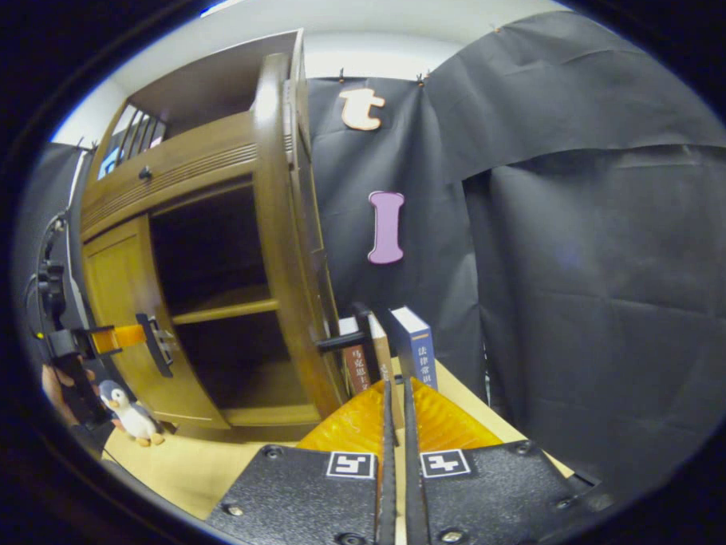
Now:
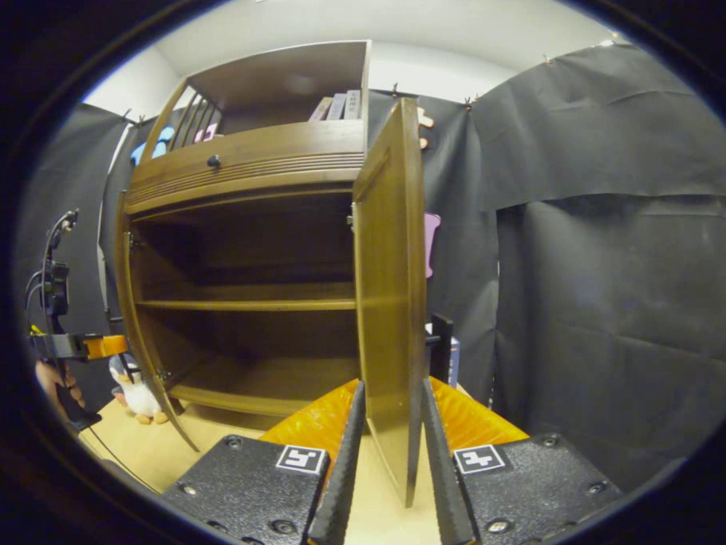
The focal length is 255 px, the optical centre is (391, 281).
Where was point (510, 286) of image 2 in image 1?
[487, 258]
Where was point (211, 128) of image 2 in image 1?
[156, 140]
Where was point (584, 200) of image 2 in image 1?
[551, 160]
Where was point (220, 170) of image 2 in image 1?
[152, 180]
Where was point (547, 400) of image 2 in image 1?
[544, 375]
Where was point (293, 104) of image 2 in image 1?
[233, 103]
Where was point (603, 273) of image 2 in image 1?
[584, 234]
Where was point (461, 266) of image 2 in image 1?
[433, 244]
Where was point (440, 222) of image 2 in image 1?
[404, 200]
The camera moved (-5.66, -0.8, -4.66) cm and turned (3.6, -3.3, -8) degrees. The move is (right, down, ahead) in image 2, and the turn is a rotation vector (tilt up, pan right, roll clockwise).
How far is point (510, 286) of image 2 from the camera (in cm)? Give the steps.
In image 1: (487, 258)
Lens distortion: too large to triangulate
Depth ≈ 101.1 cm
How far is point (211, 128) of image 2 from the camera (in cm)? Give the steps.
In image 1: (156, 140)
Lens distortion: too large to triangulate
Depth ≈ 59.1 cm
